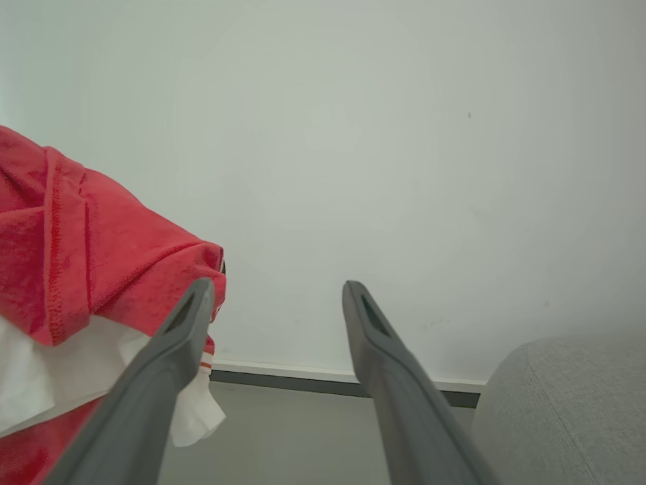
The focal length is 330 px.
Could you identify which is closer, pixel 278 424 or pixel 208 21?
pixel 208 21

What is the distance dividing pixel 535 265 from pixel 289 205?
0.469 meters

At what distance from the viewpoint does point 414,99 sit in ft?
1.908

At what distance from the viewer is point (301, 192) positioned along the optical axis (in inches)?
25.95

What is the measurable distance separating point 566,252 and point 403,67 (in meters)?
0.426

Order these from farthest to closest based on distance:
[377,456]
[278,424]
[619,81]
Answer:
[278,424] → [377,456] → [619,81]

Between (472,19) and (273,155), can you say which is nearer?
(472,19)

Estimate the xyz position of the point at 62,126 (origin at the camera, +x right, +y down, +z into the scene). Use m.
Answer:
(-0.595, -0.269, 0.692)

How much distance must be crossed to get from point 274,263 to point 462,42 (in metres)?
0.505

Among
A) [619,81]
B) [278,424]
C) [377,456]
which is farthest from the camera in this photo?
[278,424]

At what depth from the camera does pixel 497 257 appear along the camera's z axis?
0.642m

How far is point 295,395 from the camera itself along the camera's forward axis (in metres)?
0.811

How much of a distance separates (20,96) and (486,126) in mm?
975

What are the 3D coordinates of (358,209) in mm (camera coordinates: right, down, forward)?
(64, -64, 653)

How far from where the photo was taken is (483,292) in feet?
2.187

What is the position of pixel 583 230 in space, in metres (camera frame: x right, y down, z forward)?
(0.438, -0.020, 0.603)

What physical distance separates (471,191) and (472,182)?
1.6 cm

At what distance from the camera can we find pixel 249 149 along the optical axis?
0.648m

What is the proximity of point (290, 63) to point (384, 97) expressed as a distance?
0.173 metres

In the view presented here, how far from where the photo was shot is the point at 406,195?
63.2 centimetres

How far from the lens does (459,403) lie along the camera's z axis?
73.0 cm

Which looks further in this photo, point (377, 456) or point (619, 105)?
point (377, 456)

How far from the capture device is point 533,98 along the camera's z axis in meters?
0.555
